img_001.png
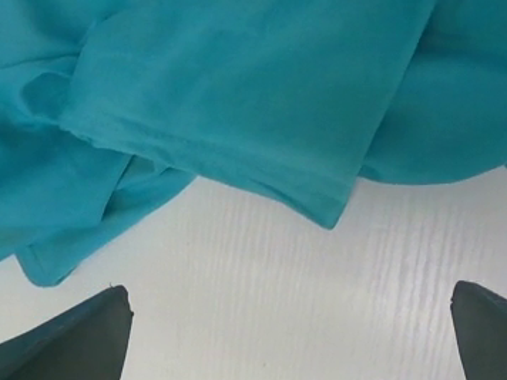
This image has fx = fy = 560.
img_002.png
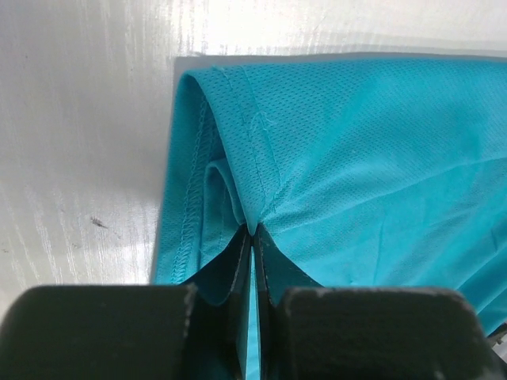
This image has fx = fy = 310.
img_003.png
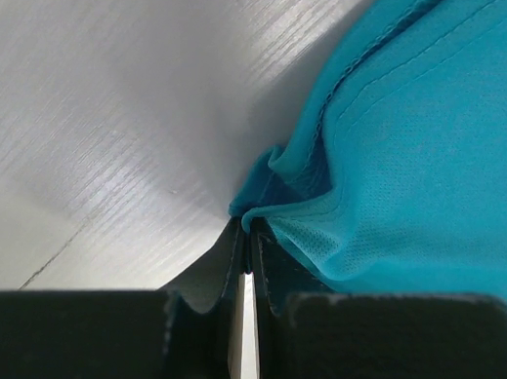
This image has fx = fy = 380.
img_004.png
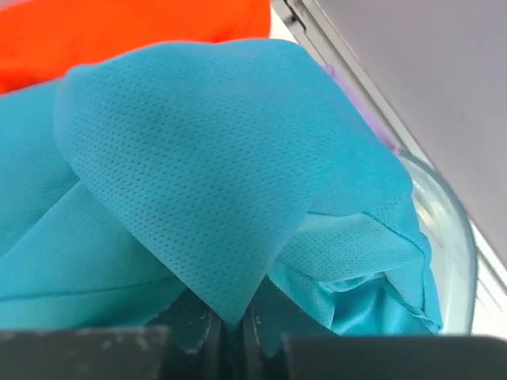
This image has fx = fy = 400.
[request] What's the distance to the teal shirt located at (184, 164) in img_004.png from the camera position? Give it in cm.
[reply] 10
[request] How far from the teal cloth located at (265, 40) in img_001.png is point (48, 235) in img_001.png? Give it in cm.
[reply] 17
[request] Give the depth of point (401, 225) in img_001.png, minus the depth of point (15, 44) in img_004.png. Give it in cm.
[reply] 5
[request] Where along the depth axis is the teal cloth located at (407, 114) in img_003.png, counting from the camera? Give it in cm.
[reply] 12
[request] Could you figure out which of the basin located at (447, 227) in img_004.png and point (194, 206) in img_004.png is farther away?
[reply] basin located at (447, 227) in img_004.png
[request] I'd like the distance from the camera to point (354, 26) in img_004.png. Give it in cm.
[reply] 38
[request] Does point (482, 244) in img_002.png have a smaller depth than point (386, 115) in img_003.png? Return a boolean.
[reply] false
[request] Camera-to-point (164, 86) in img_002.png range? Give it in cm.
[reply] 10
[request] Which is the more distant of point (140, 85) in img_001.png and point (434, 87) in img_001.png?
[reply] point (140, 85) in img_001.png
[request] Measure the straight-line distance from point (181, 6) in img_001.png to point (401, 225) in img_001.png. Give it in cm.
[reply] 14
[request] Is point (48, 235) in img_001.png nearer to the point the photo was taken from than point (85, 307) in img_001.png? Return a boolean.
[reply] false
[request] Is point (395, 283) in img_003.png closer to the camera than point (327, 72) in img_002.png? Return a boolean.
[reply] false
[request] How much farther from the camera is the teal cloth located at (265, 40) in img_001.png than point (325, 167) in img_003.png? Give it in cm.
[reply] 10
